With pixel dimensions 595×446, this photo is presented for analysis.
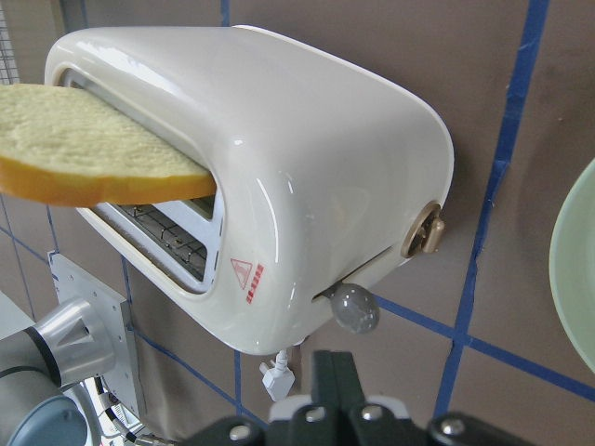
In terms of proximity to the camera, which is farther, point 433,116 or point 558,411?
point 558,411

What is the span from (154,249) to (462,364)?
0.242 metres

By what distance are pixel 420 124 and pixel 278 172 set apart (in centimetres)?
11.8

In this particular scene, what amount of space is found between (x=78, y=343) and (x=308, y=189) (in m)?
0.688

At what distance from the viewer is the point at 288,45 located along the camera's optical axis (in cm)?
30.1

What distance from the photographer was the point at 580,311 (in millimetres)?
246

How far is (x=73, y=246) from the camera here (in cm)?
75.4

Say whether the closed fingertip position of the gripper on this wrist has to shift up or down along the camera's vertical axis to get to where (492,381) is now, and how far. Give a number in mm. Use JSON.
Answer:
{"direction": "down", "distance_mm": 60}

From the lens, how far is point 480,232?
11.34 inches

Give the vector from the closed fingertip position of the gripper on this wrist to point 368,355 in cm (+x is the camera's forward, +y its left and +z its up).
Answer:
(22.9, -4.8, -6.2)

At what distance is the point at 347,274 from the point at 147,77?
0.135 meters

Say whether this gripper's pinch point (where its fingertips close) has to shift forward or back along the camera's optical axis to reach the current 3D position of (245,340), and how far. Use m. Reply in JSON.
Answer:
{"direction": "forward", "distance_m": 0.052}

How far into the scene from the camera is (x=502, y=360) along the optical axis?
0.308m

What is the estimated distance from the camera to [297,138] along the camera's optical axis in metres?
0.181

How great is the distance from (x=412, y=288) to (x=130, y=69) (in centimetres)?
24.7

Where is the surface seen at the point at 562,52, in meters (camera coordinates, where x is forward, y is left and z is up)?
(0.229, -0.139, 0.090)

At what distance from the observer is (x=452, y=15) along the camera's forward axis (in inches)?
10.14

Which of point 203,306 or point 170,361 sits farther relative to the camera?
point 170,361

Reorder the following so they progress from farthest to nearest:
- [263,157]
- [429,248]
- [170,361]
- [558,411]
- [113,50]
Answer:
[170,361]
[558,411]
[429,248]
[113,50]
[263,157]

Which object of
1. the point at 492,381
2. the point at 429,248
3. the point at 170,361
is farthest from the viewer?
the point at 170,361

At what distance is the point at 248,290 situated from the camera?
0.197m

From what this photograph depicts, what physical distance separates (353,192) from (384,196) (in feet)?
0.087

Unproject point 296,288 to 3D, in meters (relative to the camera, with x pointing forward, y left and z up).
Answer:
(0.184, 0.003, -0.029)

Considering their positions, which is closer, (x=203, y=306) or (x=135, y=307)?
(x=203, y=306)

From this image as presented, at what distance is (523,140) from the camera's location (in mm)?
254

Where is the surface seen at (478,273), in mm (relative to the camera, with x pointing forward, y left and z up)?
(298, -122, -37)

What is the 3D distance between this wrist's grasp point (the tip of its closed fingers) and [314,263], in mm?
48
